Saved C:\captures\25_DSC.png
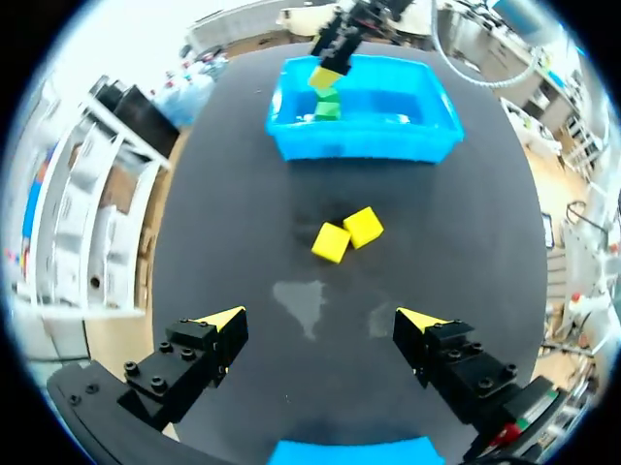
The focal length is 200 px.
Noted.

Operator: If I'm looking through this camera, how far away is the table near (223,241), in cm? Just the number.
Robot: 24.8
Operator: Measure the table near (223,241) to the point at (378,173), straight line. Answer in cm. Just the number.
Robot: 22.1
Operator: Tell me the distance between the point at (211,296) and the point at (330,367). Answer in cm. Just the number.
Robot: 17.5
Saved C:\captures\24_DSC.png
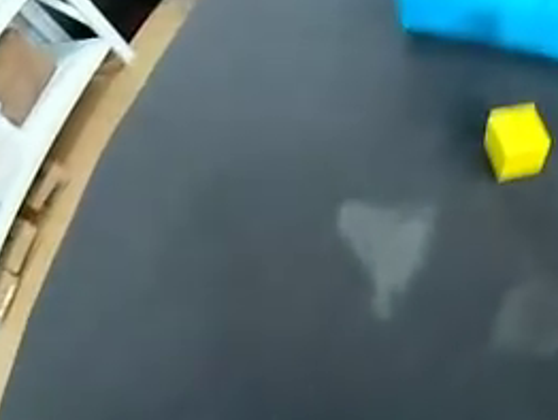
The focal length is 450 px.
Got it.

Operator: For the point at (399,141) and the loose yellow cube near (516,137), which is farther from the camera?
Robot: point at (399,141)
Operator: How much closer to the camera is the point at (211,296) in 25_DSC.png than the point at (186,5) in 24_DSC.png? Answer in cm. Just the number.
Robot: 138.2
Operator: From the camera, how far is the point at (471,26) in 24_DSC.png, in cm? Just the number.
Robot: 30.1
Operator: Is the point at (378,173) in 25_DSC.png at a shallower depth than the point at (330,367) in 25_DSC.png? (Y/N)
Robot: N
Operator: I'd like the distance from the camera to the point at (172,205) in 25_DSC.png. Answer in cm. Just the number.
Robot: 27.2
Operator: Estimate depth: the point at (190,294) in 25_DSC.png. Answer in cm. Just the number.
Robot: 23.6
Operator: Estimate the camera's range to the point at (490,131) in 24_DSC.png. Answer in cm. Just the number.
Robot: 25.2
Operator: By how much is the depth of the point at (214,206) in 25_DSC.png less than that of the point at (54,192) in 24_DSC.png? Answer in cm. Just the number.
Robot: 115.5
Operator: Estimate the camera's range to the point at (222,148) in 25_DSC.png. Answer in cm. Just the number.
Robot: 28.6
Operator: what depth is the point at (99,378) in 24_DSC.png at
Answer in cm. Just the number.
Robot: 28.6
